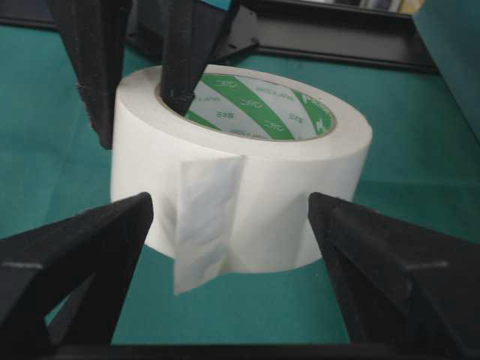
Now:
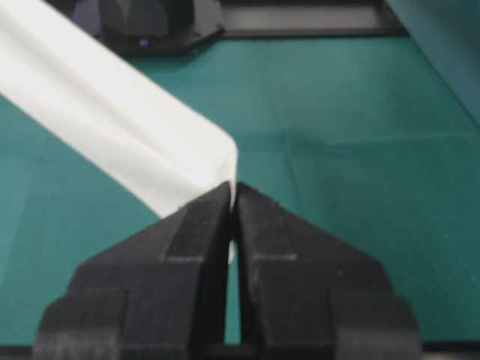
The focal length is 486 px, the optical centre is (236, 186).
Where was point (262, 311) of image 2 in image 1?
on the gripper
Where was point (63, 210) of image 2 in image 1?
hidden
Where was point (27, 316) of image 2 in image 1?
hidden
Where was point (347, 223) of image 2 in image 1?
hidden
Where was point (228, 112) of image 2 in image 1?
hidden
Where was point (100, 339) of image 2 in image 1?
on the gripper
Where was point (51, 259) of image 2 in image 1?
hidden
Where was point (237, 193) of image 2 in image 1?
on the gripper
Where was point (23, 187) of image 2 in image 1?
[73, 206]
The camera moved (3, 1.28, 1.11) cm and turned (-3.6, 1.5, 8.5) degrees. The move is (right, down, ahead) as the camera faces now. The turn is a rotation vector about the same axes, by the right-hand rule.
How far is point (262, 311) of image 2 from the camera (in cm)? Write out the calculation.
Match in image 1: it moves with the camera, so can't triangulate
Depth by eye ≈ 7.9 cm
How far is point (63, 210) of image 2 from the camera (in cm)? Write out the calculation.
Match in image 1: hidden, so can't triangulate
Depth by eye ≈ 41.4 cm
